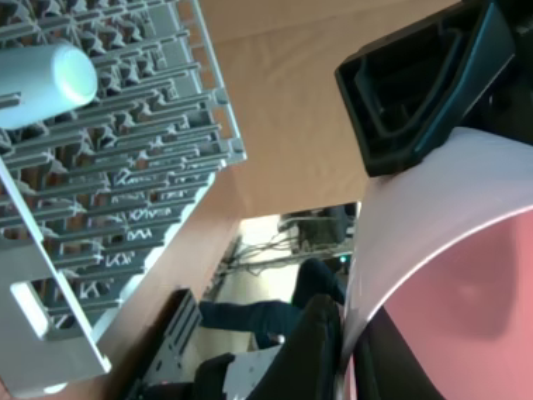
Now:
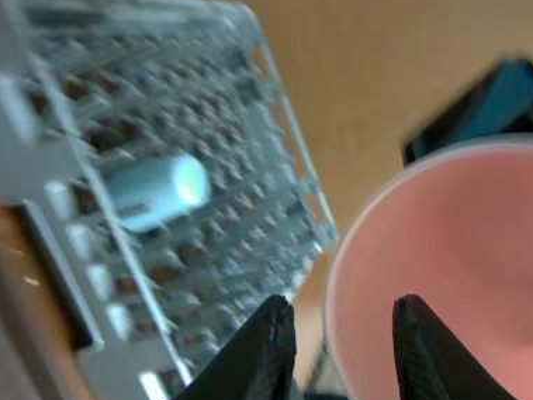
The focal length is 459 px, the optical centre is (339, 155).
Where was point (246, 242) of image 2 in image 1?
[143, 151]
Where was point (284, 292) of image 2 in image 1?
[183, 204]
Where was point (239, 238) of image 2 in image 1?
[134, 146]
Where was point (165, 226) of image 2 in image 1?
[41, 124]
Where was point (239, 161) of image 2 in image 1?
[137, 61]
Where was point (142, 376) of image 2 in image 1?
[13, 287]
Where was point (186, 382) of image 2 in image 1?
[64, 292]
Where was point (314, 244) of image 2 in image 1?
[220, 159]
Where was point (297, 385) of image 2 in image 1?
[193, 297]
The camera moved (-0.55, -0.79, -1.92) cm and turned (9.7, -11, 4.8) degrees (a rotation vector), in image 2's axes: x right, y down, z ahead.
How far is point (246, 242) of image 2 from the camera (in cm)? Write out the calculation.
Same point in image 1: (143, 151)
Lens distortion: small
Corrected for the turn = (143, 151) rotated by (-9.7, 11, -4.8) degrees = (242, 240)
Disparity in x = 242 - 246 = -4 px, too small to triangulate
Depth by eye ~ 68.9 cm
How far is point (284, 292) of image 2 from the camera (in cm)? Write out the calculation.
Same point in image 1: (183, 204)
Lens distortion: small
Corrected for the turn = (183, 204) rotated by (-9.7, 11, -4.8) degrees = (281, 290)
Disparity in x = 281 - 284 = -3 px, too small to triangulate
Depth by eye ~ 68.9 cm
